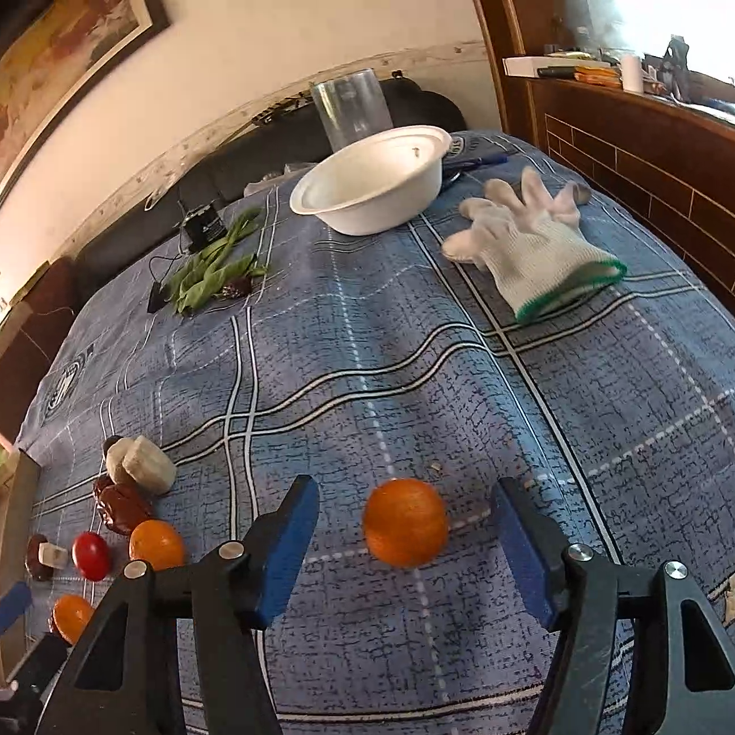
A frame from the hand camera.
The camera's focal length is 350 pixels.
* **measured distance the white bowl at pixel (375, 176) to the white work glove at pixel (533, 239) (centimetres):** 20.6
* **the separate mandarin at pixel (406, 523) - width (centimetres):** 2.9
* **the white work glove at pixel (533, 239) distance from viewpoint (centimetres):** 17.9
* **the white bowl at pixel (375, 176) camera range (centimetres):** 30.2
